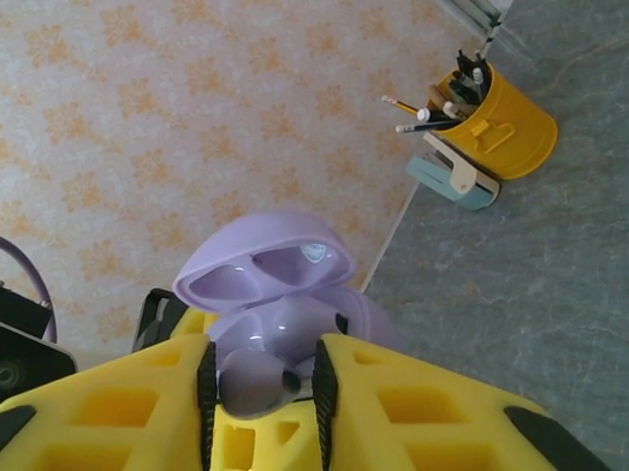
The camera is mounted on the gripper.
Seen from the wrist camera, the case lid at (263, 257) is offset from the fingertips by 0.1 cm left.
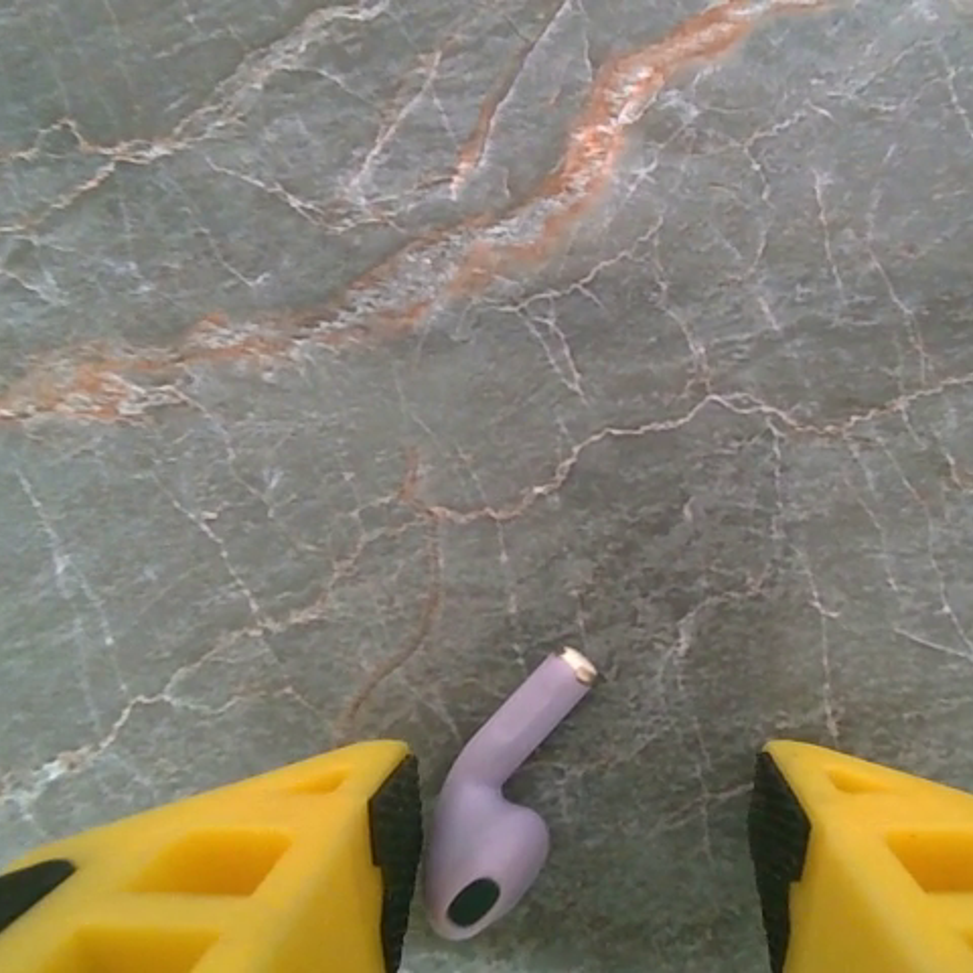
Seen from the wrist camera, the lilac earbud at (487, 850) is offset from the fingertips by 1.1 cm left.
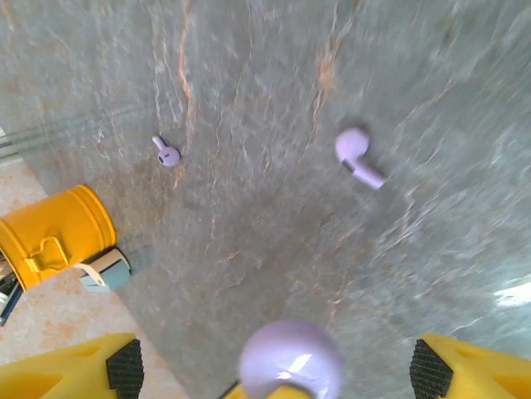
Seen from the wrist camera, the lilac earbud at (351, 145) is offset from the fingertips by 3.6 cm right.
